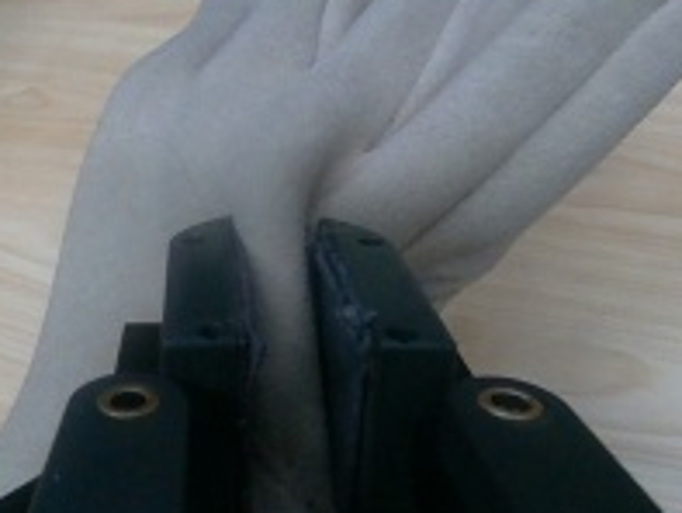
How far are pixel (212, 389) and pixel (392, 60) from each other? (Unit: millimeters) 78 millimeters
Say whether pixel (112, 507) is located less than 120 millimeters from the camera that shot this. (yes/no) Yes
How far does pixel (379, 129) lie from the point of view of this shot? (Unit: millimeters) 133 millimeters
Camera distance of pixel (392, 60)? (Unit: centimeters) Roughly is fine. 13 centimeters
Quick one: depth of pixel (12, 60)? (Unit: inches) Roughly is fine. 11 inches
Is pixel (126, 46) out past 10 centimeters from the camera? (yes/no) Yes
